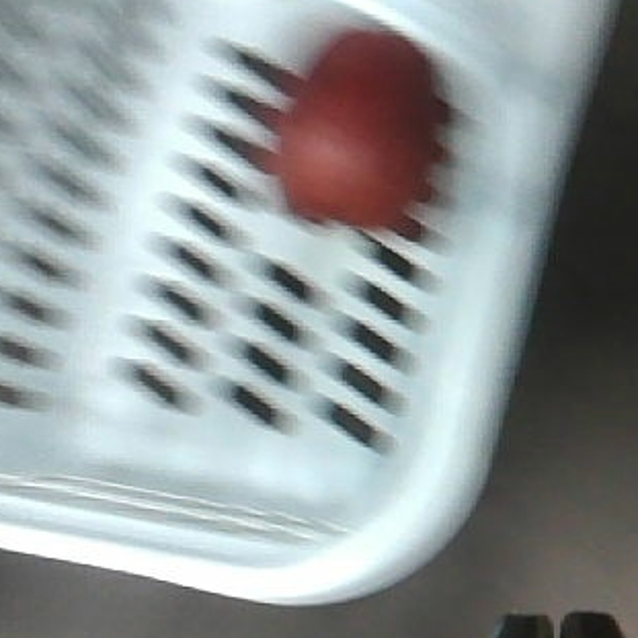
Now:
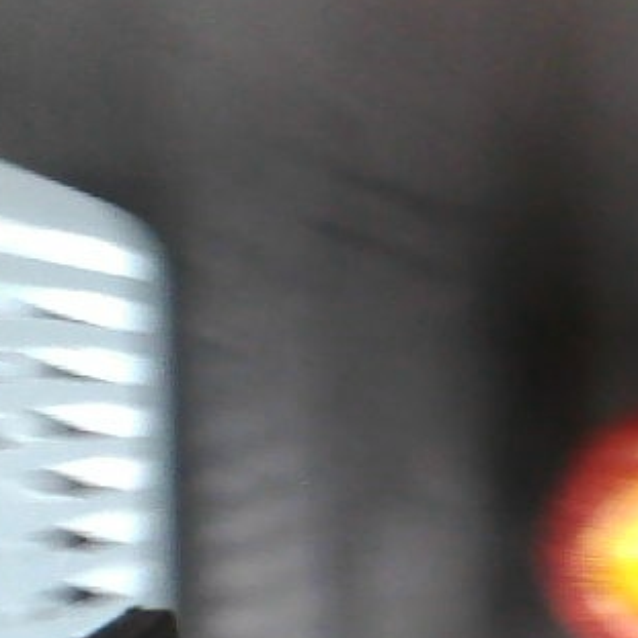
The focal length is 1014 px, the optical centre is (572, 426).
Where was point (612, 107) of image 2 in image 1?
out of view
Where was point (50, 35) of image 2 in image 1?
out of view
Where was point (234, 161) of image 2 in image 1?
[605, 63]
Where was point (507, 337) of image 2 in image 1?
out of view
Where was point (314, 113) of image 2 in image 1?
out of view
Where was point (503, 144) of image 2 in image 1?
out of view
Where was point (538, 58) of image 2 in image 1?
out of view
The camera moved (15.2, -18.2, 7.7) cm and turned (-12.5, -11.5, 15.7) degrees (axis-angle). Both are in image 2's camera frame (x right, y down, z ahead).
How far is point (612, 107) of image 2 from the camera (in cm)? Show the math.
Match in image 1: out of view, so can't triangulate
Estimated depth ≈ 30.8 cm
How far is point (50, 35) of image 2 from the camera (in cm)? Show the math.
Match in image 1: out of view, so can't triangulate
Estimated depth ≈ 33.6 cm
